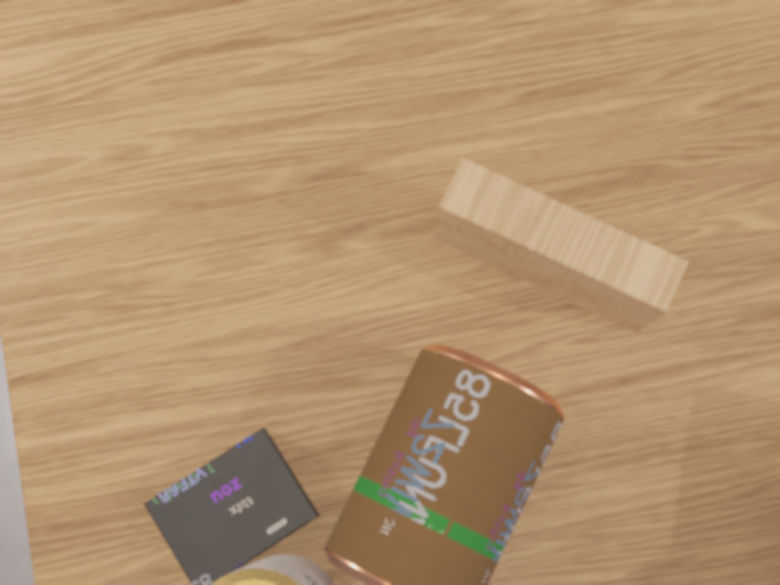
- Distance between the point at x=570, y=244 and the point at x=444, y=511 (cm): 13.3 centimeters
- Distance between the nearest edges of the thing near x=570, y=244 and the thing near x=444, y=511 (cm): 5.5 centimeters
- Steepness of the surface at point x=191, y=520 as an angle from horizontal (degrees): 0°
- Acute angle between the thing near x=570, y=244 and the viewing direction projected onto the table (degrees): 64°
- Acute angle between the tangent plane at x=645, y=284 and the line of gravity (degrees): 90°
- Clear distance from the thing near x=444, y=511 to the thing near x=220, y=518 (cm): 1.5 centimeters
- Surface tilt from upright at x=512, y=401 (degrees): 74°
